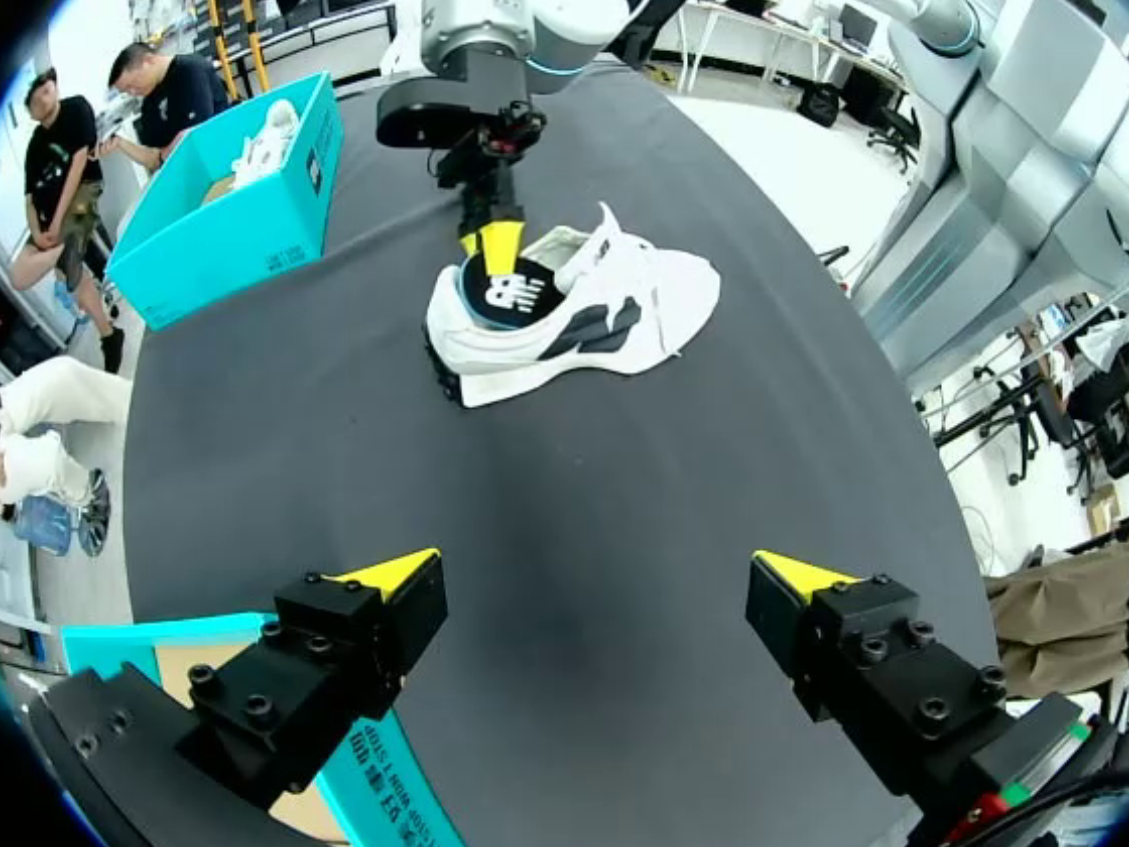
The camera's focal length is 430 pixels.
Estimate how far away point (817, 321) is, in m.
0.48
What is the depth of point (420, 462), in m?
0.34
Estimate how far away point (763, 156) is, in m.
2.16
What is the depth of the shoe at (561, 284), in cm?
38.1
